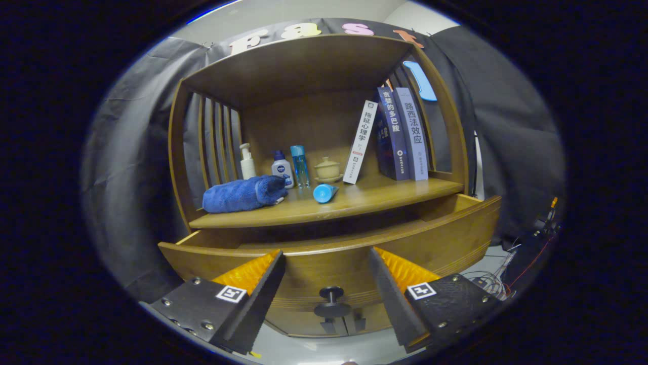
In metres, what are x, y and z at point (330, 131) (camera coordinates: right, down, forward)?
(0.007, -0.229, 0.540)

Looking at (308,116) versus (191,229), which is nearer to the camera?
(191,229)

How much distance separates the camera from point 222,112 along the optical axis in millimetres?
383

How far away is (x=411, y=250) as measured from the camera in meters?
0.150

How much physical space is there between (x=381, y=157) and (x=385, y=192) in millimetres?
225

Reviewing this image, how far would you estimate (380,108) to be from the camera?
0.355 meters

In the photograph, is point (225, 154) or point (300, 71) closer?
point (300, 71)

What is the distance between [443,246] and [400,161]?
0.254m

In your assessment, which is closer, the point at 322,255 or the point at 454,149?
the point at 322,255

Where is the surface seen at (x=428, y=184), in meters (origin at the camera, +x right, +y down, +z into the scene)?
(0.199, -0.011, 0.290)

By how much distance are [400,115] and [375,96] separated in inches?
3.73

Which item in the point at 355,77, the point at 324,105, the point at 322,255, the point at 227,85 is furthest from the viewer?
the point at 324,105

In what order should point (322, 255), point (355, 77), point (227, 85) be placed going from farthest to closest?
point (355, 77) → point (227, 85) → point (322, 255)

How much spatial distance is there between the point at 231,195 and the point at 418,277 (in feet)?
1.038

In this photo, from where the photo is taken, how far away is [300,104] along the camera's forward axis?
518mm

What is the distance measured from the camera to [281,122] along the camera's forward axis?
529 mm

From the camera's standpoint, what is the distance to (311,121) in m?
0.532

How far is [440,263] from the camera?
15.6 centimetres

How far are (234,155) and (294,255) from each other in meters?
0.458

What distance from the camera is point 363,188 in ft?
1.157

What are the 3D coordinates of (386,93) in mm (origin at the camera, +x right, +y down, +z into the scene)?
(140, -267, 321)

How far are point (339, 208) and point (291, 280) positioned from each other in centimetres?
13.4

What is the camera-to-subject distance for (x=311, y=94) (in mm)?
504
